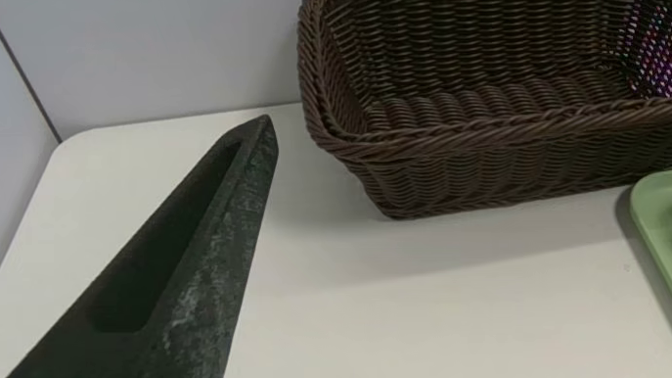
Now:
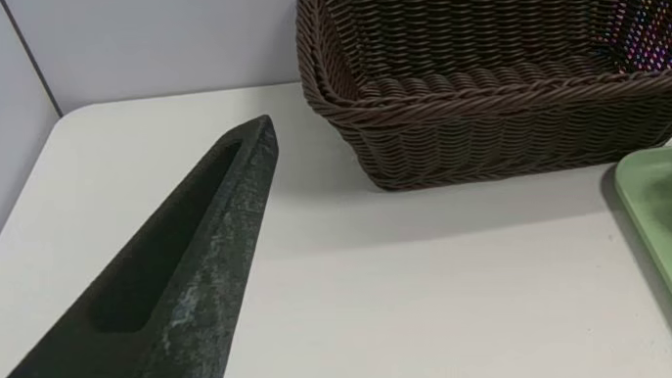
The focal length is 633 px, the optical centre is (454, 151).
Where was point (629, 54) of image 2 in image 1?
[641, 69]
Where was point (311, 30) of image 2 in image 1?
[313, 56]
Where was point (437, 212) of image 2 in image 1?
[447, 241]
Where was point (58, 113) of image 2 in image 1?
[56, 139]
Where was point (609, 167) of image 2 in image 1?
[624, 191]
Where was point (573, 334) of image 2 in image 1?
[590, 374]
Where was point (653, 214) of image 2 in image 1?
[670, 242]
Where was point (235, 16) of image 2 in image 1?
[235, 37]
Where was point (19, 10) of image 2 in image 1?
[13, 36]
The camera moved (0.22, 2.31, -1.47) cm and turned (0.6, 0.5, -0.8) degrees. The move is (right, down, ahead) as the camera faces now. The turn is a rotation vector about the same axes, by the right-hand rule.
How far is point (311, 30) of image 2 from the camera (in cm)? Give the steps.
Match in image 1: (313, 56)
Lens distortion: small
Corrected for the turn = (313, 56) rotated by (-0.6, -0.5, 0.8) degrees = (309, 61)
Disparity in y = 61 - 30 = 31 px
Pixels from centre = 61 - 151 = -90 px
Depth = (focal length * move down - pixels from centre * move ahead) / disparity = (633 * 2.31 - (-90) * (-1.47)) / 31 = (1462.23 - 132.3) / 31 = 1329.93 / 31 = 42.9 cm
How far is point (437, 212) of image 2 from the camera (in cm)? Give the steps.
Match in image 1: (447, 241)
Lens distortion: small
Corrected for the turn = (447, 241) rotated by (-0.6, -0.5, 0.8) degrees = (440, 248)
Disparity in y = 248 - 212 = 36 px
Pixels from centre = 248 - 151 = 97 px
Depth = (focal length * move down - pixels from centre * move ahead) / disparity = (633 * 2.31 - 97 * (-1.47)) / 36 = (1462.23 - (-142.59)) / 36 = 1604.82 / 36 = 44.6 cm
